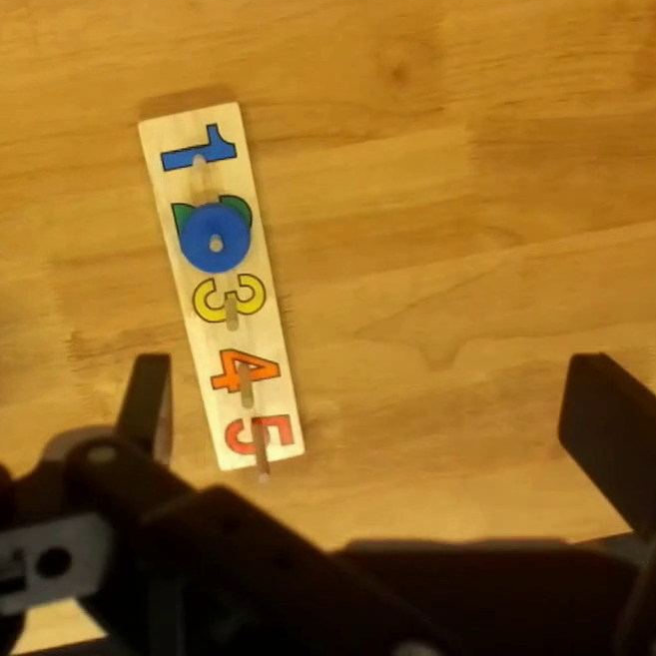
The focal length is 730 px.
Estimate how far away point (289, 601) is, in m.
0.08
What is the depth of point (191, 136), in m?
0.37
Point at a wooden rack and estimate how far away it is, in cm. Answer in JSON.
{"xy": [218, 339], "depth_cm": 41.1}
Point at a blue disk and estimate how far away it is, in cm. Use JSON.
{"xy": [201, 255], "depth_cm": 38.4}
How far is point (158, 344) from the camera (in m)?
0.42
